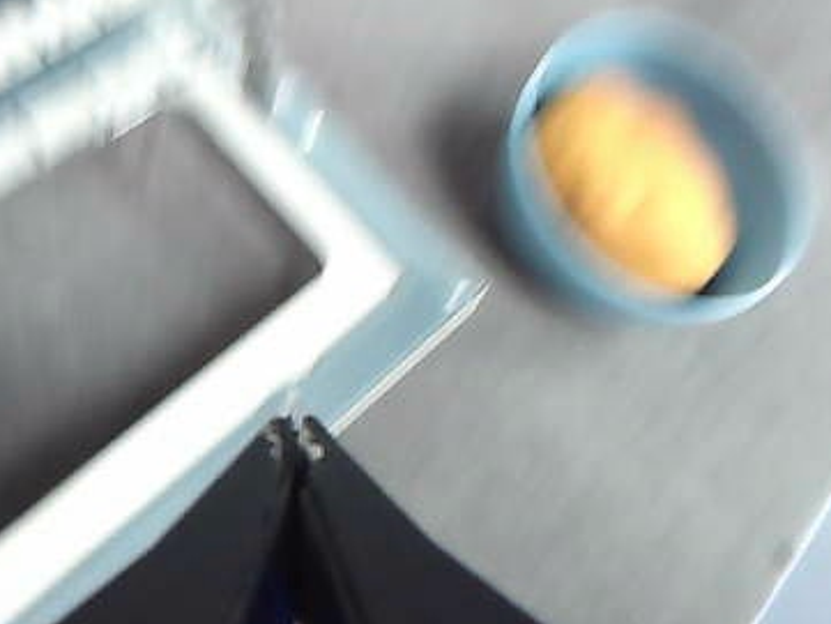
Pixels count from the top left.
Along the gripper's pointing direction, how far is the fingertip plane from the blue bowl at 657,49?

33.4 cm

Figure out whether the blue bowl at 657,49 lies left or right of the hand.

Right

